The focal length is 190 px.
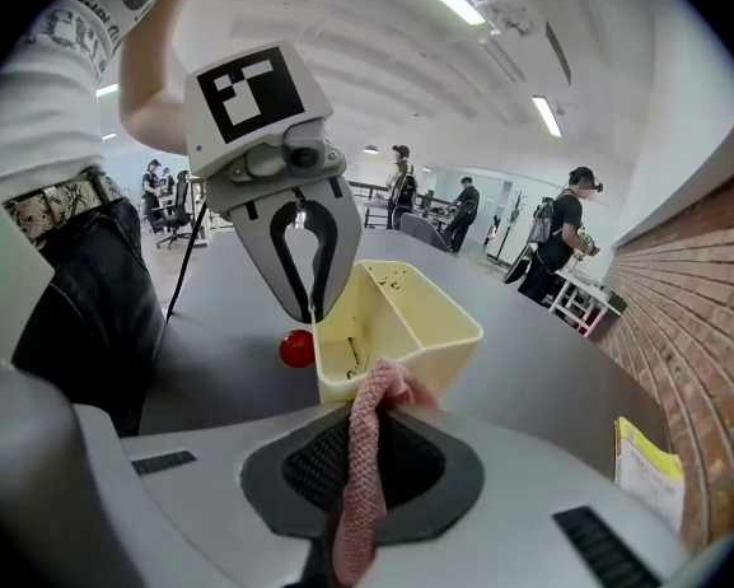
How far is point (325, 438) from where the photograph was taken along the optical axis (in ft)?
0.21

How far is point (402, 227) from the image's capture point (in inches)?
55.33

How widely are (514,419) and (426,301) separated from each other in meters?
0.17

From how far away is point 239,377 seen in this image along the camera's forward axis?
0.549 ft

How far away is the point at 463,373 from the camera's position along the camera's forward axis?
8.48 inches

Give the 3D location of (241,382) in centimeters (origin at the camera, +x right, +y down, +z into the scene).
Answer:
(-12.8, 8.8, 16.3)

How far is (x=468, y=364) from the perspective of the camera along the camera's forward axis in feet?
0.75

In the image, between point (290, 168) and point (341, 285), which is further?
point (341, 285)

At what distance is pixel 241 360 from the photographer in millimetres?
184

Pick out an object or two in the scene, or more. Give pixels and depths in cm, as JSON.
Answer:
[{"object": "pink knitted cloth", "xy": [363, 471], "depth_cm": 6.9}]

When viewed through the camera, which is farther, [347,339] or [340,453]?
[347,339]

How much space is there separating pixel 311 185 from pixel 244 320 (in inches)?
8.08

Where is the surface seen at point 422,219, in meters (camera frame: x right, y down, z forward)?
(0.377, -0.507, 1.236)

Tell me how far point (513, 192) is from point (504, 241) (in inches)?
46.70

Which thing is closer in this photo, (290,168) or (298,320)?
(290,168)

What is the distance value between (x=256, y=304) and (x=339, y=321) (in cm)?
14.9

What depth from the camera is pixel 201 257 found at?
383mm

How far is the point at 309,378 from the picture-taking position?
185 mm
